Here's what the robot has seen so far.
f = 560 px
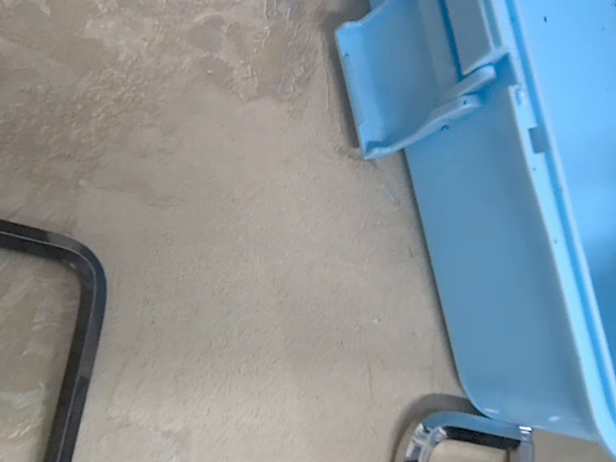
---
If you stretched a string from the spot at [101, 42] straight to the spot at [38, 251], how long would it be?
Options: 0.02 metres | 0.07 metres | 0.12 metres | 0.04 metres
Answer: 0.07 metres
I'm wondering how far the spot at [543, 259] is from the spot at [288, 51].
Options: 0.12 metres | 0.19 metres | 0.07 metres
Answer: 0.12 metres
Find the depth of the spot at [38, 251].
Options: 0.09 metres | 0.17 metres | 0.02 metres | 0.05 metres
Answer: 0.17 metres
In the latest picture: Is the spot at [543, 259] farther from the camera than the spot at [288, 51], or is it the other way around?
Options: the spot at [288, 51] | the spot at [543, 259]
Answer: the spot at [288, 51]
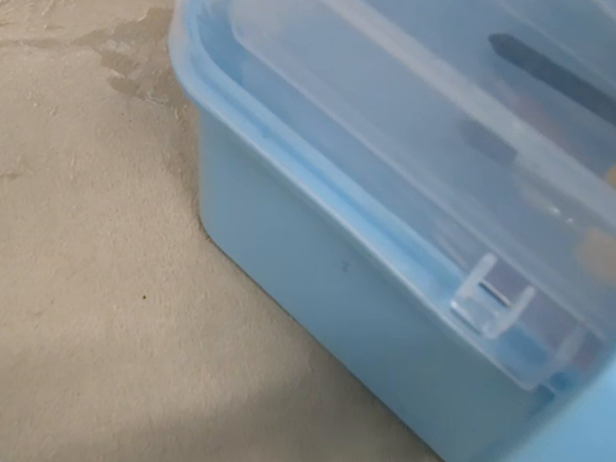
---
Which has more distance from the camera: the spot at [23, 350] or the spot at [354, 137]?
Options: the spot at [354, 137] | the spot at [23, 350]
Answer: the spot at [23, 350]
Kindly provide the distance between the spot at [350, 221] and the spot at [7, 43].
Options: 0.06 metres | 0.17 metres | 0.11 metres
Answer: 0.17 metres
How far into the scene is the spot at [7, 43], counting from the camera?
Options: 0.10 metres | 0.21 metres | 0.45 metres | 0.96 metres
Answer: 0.21 metres
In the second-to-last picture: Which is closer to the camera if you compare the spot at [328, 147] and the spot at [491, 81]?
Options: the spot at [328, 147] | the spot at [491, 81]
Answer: the spot at [491, 81]
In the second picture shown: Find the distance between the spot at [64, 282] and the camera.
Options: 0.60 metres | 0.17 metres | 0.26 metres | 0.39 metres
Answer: 0.17 metres
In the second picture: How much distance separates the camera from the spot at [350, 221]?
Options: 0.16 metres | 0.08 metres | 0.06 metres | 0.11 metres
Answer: 0.11 metres
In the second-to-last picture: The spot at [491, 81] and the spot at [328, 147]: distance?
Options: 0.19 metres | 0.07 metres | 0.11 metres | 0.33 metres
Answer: 0.07 metres
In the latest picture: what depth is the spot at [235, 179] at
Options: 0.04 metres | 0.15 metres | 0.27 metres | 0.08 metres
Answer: 0.15 metres
